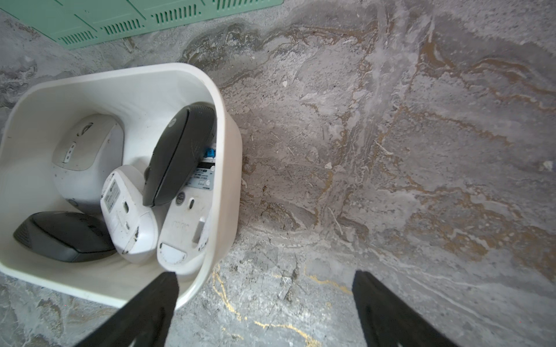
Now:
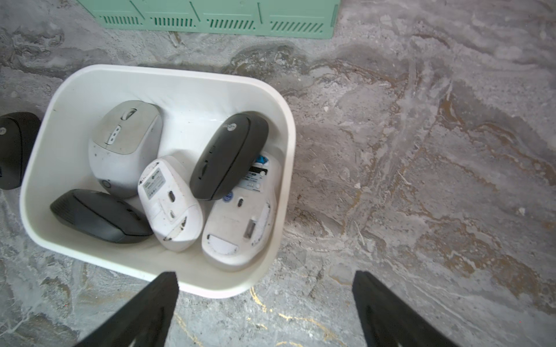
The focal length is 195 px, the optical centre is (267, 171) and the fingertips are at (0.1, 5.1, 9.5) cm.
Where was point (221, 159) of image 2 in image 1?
[161, 159]
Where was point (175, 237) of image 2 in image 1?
[131, 250]
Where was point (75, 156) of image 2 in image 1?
[40, 179]
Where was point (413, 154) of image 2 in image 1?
[392, 117]
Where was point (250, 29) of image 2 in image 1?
[196, 15]
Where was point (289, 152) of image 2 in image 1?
[219, 138]
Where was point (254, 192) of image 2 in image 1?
[204, 190]
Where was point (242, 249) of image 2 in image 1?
[190, 256]
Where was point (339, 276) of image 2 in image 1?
[317, 274]
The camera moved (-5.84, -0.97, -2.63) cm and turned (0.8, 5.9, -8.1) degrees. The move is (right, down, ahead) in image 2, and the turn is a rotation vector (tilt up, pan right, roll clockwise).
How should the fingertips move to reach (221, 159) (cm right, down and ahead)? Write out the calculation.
Match in image 1: (161, 159)
Lens distortion: small
Without the rotation = (161, 159) rotated by (-0.8, -5.9, 8.1) degrees = (136, 144)
Disparity in x = 136 - 221 = -85 px
Pixels from centre = 136 - 267 = -131 px
Depth = (focal length · move right - pixels from centre · move ahead) / disparity = (195 · (-5.84) - (-131) · (-2.63)) / (-85) = (-1138.8 - 344.53) / (-85) = -1483.33 / (-85) = 17.5 cm
Right of the camera = (x - centre x) · depth / focal length = (221 - 267) · 17.5 / 195 = -4.1 cm
Down from the camera = (y - centre y) · depth / focal length = (159 - 171) · 17.5 / 195 = -1.1 cm
From the fingertips = (right, down, depth) - fingertips = (-4.1, -1.1, 17.5) - (0.1, 5.1, 9.5) = (-4.2, -6.2, 8.0) cm
Between the fingers? no
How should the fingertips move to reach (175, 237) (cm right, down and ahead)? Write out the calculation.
Match in image 1: (131, 250)
Lens distortion: small
Without the rotation = (131, 250) rotated by (-0.8, -5.9, 8.1) degrees = (87, 237)
Disparity in x = 87 - 175 = -88 px
Pixels from centre = 87 - 267 = -180 px
Depth = (focal length · move right - pixels from centre · move ahead) / disparity = (195 · (-5.84) - (-180) · (-2.63)) / (-88) = (-1138.8 - 473.4) / (-88) = -1612.2 / (-88) = 18.3 cm
Right of the camera ≈ -8.6 cm
Down from the camera ≈ 5.8 cm
From the fingertips = (right, down, depth) - fingertips = (-8.6, 5.8, 18.3) - (0.1, 5.1, 9.5) = (-8.7, 0.7, 8.8) cm
Between the fingers? no
